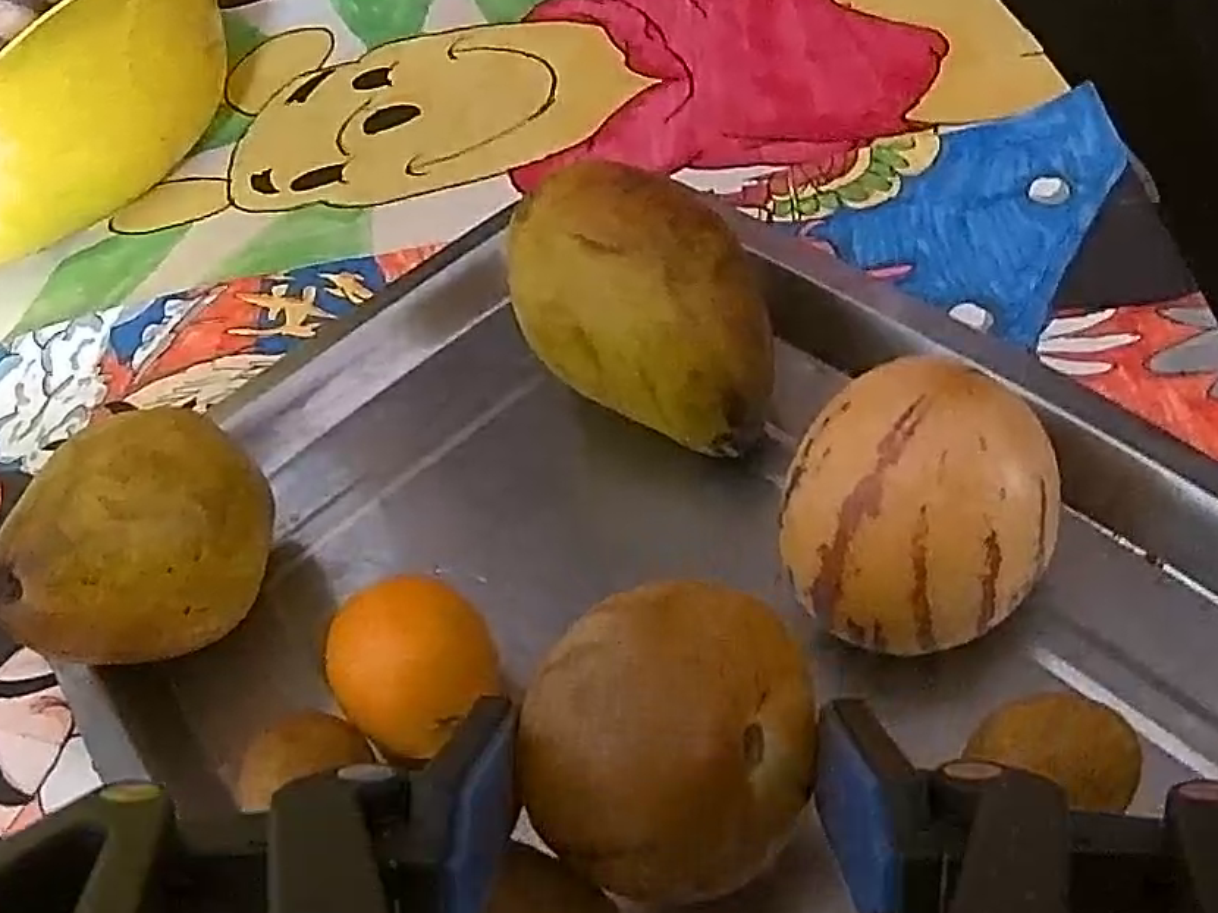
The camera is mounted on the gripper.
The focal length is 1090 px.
(1) Is the breadth of the brown striped fruit near (x=923, y=480) smaller than 0.025 m?
A) Yes
B) No
Solution: B)
(2) From this vantage point, how far off is the steel tray?
A) 0.265 m
B) 0.401 m
Solution: A)
(3) Which has more distance from the camera: the yellow bowl or the brown striped fruit near (x=923, y=480)?
A) the brown striped fruit
B) the yellow bowl
Solution: B)
(4) Estimate, in the real 3D scene, the distance from the brown striped fruit near (x=923, y=480) to the steel tray near (x=410, y=441).
A) 0.073 m
B) 0.140 m
Solution: B)
